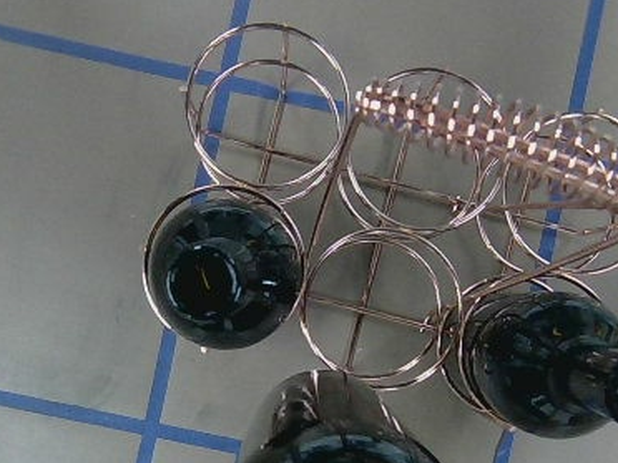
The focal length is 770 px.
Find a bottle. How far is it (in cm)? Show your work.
Location: (554, 362)
Edges: (575, 296), (575, 433)
Size in pixels = 433 − 296 = 137 px
Actual size ≈ 6.5 cm
Distance from the camera = focal length × actual size / size in pixels = 770 × 6.5 / 137 = 36.5 cm
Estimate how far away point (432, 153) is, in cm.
51.6
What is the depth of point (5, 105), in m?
0.506
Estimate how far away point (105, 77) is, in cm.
50.8
